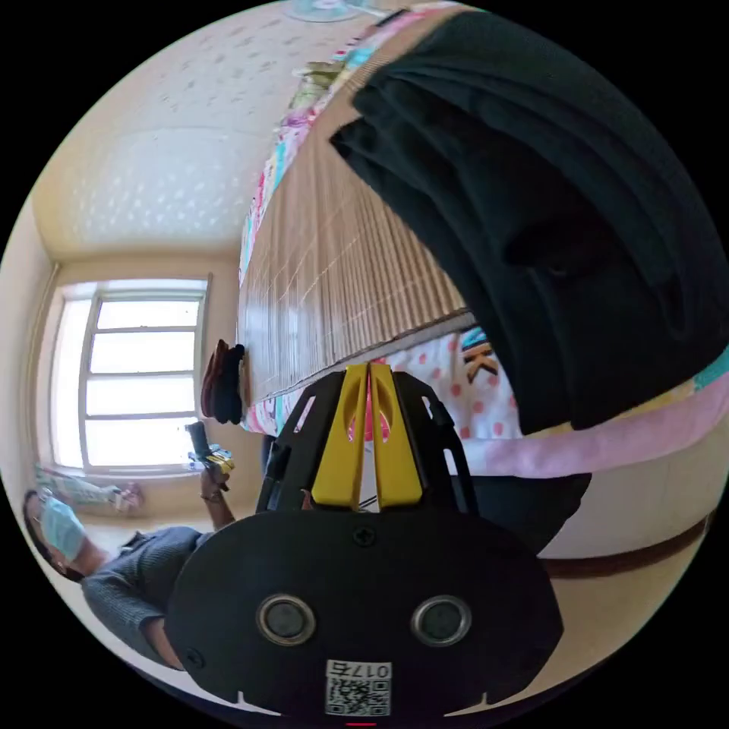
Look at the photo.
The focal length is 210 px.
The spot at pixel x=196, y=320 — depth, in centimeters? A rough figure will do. 174cm
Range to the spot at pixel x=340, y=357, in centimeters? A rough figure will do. 26cm
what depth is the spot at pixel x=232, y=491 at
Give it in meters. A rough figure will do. 1.63m
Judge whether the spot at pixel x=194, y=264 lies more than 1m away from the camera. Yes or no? yes
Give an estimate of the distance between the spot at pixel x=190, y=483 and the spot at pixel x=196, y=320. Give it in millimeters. 1564mm
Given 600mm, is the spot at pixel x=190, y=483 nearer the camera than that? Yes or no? no
